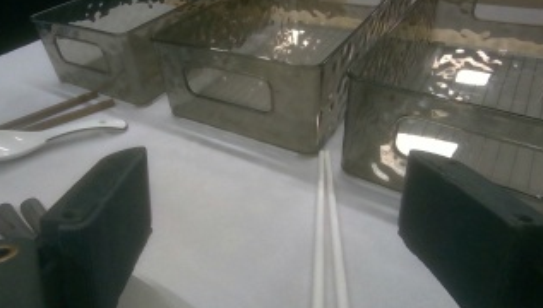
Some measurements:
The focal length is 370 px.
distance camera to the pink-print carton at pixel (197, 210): No pink-print carton in this image
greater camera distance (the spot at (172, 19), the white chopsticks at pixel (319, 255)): The spot at (172, 19)
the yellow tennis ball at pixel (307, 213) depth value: No yellow tennis ball in this image
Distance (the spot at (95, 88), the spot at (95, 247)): 36.5 cm
